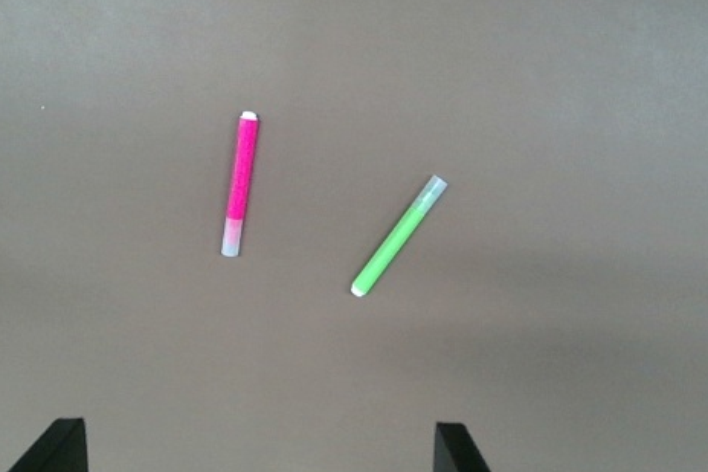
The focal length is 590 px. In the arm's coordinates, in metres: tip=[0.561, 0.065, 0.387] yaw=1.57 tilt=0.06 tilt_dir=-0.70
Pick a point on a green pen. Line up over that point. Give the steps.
Green pen: at (435, 185)
Spot straight below the gripper: (307, 217)
Gap right in the image ≈ 0.117 m
Gap up in the image ≈ 0.029 m
Image right, in the arm's axes = (cos(yaw), sin(yaw)) = (cos(1.57), sin(1.57)) = (0.001, 1.000)
Image up, in the arm's axes = (-sin(yaw), cos(yaw)) = (-1.000, 0.001)
Move = gap right * image right + gap up * image up = 0.117 * (0.001, 1.000) + 0.029 * (-1.000, 0.001) = (-0.029, 0.117) m
Goal = tip + move = (0.561, 0.065) + (-0.029, 0.117) = (0.532, 0.182) m
Length of the move = sqrt((-0.029)^2 + 0.117^2) = 0.121 m
Already lined up (within 0.02 m)? 0.121 >= 0.02, so no
